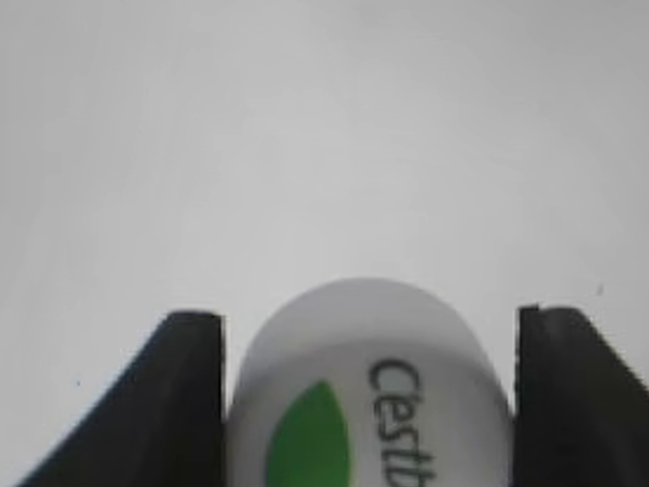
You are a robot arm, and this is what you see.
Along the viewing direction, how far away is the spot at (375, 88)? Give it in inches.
It's 11 inches away.
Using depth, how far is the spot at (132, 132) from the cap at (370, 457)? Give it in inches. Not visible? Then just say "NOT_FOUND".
About 7 inches, straight-line.
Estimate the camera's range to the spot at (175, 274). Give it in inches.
It's about 12 inches away.
